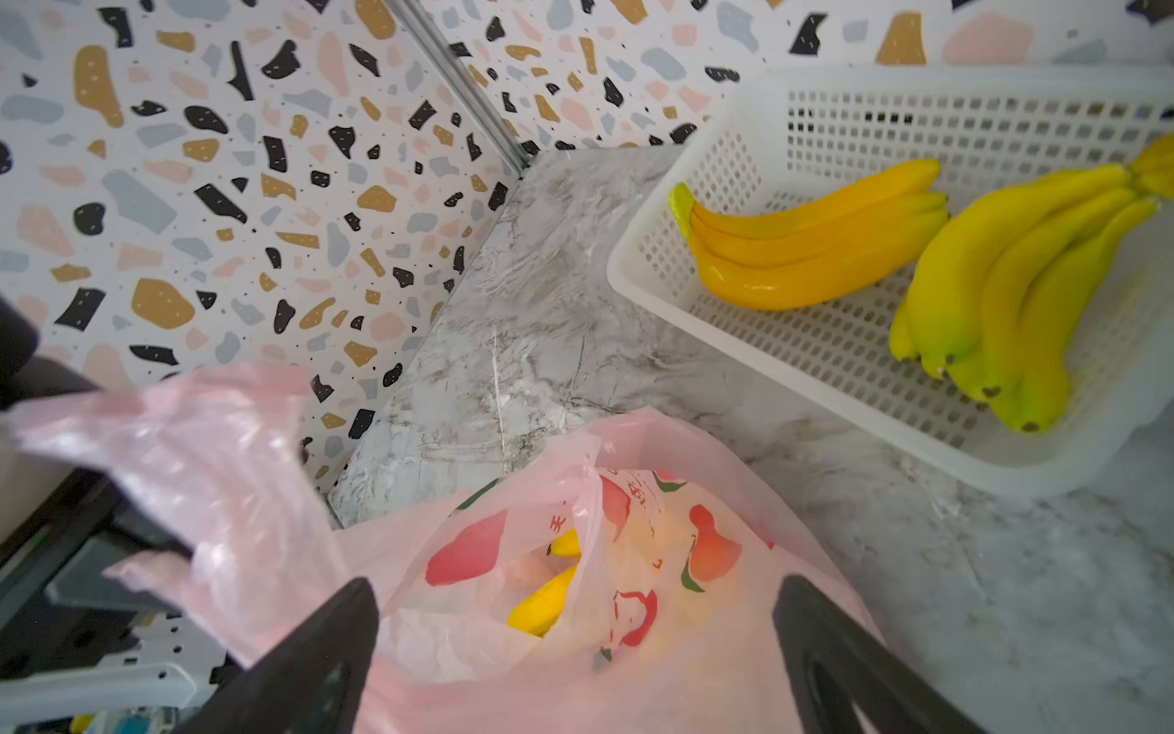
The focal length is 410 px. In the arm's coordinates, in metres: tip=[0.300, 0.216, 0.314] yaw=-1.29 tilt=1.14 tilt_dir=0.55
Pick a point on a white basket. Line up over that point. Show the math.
White basket: pixel (641, 300)
Where the gripper would land: (773, 650)
Error right in the image ≈ -0.037 m
Error up in the image ≈ 0.247 m
Image right, in the arm's axes = (cos(yaw), sin(yaw)) = (cos(-1.29), sin(-1.29)) = (0.277, -0.961)
Image up, in the arm's axes = (-sin(yaw), cos(yaw)) = (0.961, 0.277)
Move = error right * image right + error up * image up = -0.037 * (0.277, -0.961) + 0.247 * (0.961, 0.277) = (0.227, 0.104) m
Goal = tip + move = (0.300, 0.216) + (0.227, 0.104) = (0.527, 0.320) m
Length of the move = sqrt(0.227^2 + 0.104^2) = 0.250 m
Lined up before the move (within 0.02 m)? 0.250 >= 0.02, so no
